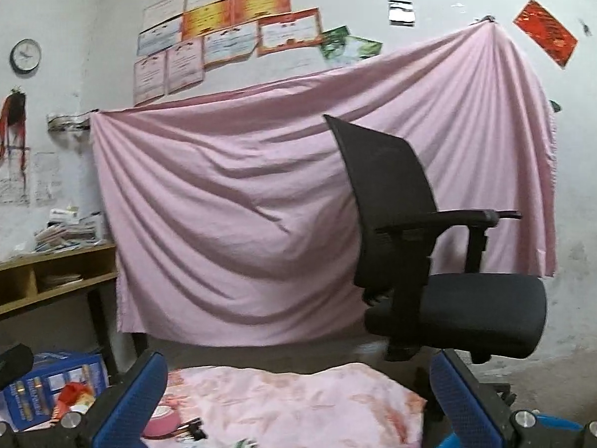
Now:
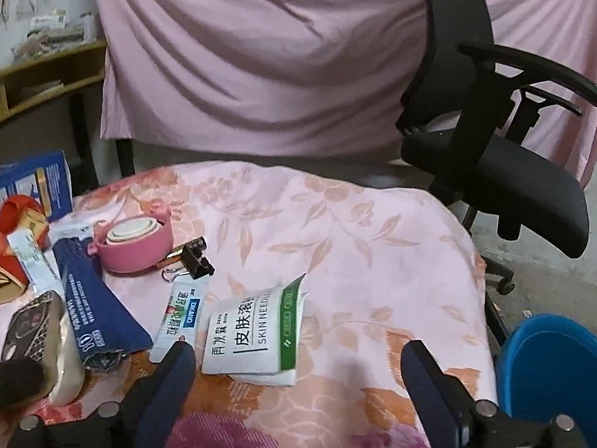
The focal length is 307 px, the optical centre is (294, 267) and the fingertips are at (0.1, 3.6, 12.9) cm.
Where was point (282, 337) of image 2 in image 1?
out of view
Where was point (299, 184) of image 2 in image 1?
[258, 380]
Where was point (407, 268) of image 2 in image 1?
[323, 422]
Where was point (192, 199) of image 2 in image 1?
[192, 394]
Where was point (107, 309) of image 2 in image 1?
out of view
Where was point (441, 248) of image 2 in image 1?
[350, 404]
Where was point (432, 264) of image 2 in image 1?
[340, 416]
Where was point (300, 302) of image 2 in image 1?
[245, 446]
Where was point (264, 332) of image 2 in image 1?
out of view
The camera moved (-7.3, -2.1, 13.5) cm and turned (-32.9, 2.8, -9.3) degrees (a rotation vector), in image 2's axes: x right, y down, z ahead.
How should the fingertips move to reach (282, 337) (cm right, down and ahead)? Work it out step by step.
In image 1: out of view, so can't triangulate
Estimated depth ≈ 13.9 cm
Right of the camera = (x - centre x) * depth / focal length = (282 - 294) * 13.9 / 307 = -0.5 cm
Down from the camera = (y - centre y) * depth / focal length = (337 - 267) * 13.9 / 307 = 3.2 cm
From the fingertips = (right, down, depth) - fingertips = (-0.5, 3.2, 13.9) - (0.1, 3.6, 12.9) = (-0.6, -0.4, 1.0) cm
Would the fingertips close on that exact spot? maybe
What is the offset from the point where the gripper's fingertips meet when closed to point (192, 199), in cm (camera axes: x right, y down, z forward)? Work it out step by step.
In image 1: (192, 394)
Lens distortion: too large to triangulate
Estimated depth ≈ 24.9 cm
Right of the camera ≈ -8.7 cm
Down from the camera ≈ -5.8 cm
From the fingertips = (right, down, depth) - fingertips = (-8.7, -5.8, 24.9) - (0.1, 3.6, 12.9) = (-8.8, -9.4, 12.0) cm
Would the fingertips close on that exact spot? no
